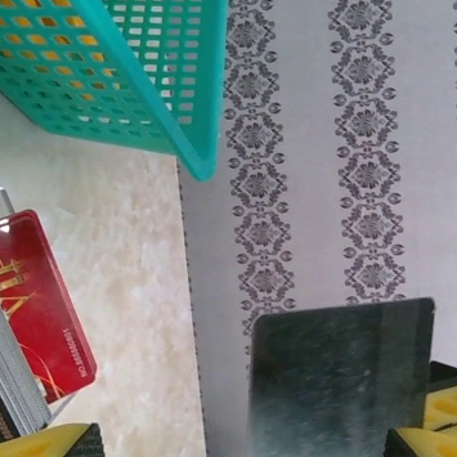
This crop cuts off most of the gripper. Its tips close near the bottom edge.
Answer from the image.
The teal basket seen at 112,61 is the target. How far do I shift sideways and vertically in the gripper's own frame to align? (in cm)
Left: 5.5cm and up: 5.6cm
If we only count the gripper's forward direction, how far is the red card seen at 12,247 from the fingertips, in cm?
11.0cm
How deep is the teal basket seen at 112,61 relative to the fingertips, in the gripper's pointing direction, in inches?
6.2in
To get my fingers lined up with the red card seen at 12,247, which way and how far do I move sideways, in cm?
Left: 9.0cm
